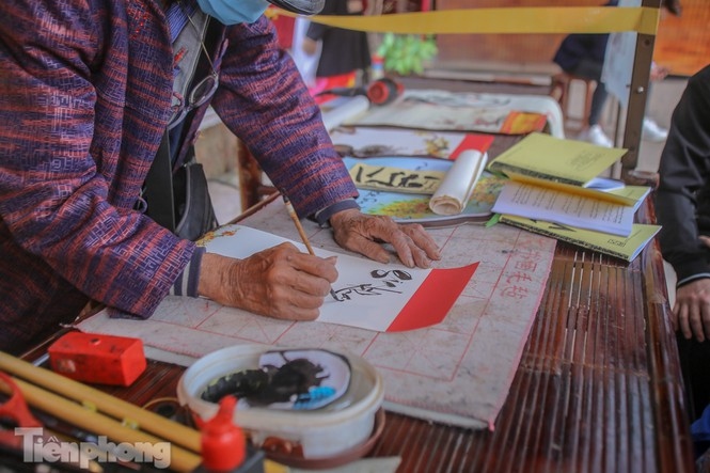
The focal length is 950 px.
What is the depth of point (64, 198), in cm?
104.3
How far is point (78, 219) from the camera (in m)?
1.04
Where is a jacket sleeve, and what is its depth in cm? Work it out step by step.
Location: (279, 120)
Edges: (230, 28), (326, 205)
Apparent span = √((326 − 230)² + (205 − 28)²) = 201 px
True span ≈ 28.6 cm
Depth = focal length × true span / apparent span = 950 × 28.6 / 201 = 135.2 cm
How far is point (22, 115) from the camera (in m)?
1.03
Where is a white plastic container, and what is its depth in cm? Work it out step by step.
Location: (290, 424)
Edges: (179, 381), (374, 424)
Apparent span = √((374 − 179)² + (424 − 381)²) = 200 px
True span ≈ 18.8 cm
Depth = focal length × true span / apparent span = 950 × 18.8 / 200 = 89.3 cm
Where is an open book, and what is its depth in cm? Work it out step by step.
Location: (566, 168)
Edges: (502, 153), (649, 189)
Apparent span = √((649 − 502)² + (189 − 153)²) = 151 px
True span ≈ 22.9 cm
Depth = focal length × true span / apparent span = 950 × 22.9 / 151 = 144.1 cm
